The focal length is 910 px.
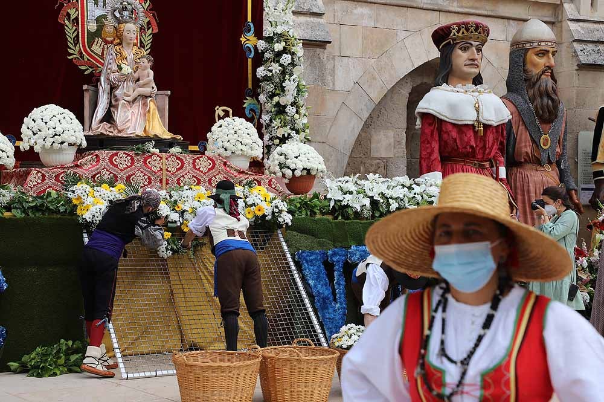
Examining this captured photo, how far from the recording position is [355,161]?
11734 mm

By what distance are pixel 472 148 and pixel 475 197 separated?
612 cm

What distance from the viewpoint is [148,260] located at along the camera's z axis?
718 centimetres

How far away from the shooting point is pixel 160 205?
7039mm

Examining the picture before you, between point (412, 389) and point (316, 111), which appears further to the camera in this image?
point (316, 111)

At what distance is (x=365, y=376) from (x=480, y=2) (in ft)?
33.1

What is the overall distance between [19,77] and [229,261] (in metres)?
4.59

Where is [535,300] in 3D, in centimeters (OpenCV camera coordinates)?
(61, 26, 237)

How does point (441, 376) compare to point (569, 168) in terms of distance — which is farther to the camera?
point (569, 168)

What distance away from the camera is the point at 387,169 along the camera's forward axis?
11820 millimetres

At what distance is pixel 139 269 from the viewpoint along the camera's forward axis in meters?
7.16

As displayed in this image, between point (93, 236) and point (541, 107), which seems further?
point (541, 107)

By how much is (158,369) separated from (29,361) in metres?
0.93

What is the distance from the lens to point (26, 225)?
22.3ft

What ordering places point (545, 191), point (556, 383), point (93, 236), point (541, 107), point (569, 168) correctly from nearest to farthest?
point (556, 383) < point (93, 236) < point (545, 191) < point (541, 107) < point (569, 168)

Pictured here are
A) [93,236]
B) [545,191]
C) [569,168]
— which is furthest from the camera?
[569,168]

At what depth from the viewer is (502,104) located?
28.5ft

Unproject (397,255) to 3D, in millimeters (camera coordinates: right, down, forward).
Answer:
(287, 163, 2734)

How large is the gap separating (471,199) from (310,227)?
5275 millimetres

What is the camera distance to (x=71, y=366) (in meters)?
6.66

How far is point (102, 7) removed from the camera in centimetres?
979

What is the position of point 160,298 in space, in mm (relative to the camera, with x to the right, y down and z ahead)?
(-1102, 765, 7125)

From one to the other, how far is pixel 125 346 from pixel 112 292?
528mm
